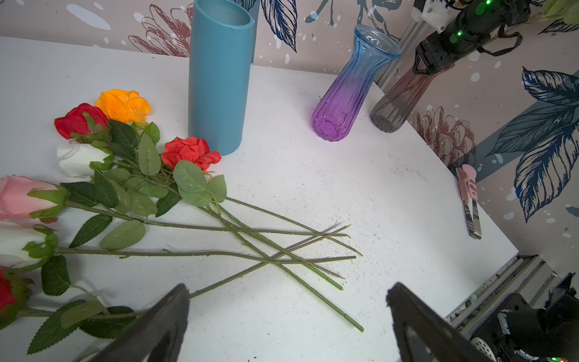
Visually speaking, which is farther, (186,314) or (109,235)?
(109,235)

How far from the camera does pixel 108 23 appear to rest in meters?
0.442

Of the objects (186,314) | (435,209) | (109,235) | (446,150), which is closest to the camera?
(186,314)

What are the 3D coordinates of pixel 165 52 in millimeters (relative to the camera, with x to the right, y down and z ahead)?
(-316, -297, 522)

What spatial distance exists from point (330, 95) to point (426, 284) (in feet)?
1.348

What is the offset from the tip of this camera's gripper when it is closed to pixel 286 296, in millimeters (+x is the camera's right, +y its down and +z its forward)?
(-2, 113, 203)

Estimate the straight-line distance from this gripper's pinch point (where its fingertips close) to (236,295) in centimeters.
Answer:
22.1

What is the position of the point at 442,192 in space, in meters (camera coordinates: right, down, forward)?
(0.431, 0.042, 0.568)

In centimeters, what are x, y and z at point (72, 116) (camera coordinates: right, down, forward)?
(-31.2, -8.1, 29.4)

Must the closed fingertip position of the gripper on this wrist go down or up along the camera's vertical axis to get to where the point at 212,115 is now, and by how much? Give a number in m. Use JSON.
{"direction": "up", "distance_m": 0.139}

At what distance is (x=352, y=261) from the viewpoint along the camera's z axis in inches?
14.28

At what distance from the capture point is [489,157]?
1.983 feet

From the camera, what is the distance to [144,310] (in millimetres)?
236

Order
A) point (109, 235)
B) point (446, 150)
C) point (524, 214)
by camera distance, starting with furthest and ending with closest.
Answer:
point (446, 150)
point (524, 214)
point (109, 235)

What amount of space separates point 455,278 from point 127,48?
34.48 inches

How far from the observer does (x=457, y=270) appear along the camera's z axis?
429mm

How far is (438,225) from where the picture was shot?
1.596ft

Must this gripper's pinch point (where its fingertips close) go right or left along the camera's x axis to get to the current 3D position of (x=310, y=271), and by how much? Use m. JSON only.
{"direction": "right", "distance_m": 0.037}

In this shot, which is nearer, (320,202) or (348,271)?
(348,271)

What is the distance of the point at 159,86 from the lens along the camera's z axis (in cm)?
44.5

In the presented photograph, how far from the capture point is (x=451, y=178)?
0.623m

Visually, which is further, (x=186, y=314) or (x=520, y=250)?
(x=520, y=250)

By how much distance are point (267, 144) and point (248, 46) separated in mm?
211

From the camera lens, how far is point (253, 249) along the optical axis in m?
0.313

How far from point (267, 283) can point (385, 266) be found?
226 mm

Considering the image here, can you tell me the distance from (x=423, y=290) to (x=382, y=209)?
6.14 inches

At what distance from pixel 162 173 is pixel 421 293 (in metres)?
0.489
